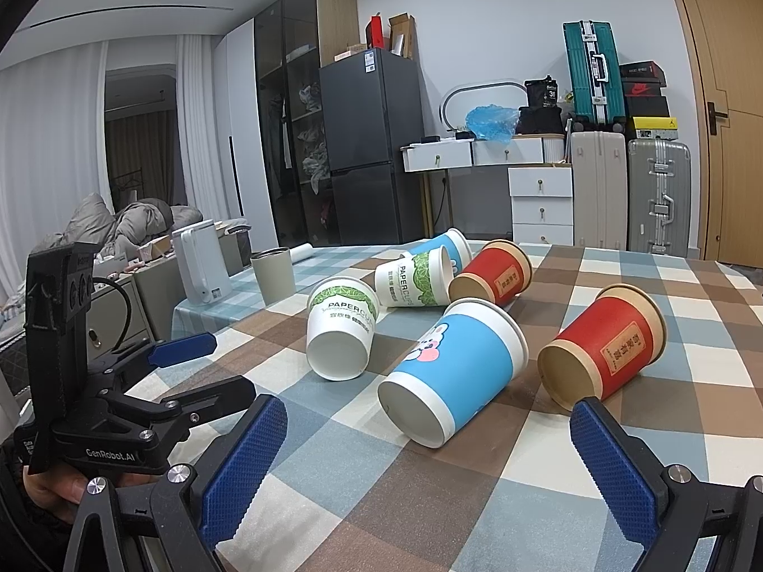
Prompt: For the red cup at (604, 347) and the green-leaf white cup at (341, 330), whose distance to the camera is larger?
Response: green-leaf white cup

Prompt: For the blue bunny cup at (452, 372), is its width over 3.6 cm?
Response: yes

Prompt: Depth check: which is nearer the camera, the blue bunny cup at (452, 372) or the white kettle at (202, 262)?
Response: blue bunny cup

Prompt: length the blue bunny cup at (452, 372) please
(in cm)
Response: 10.7

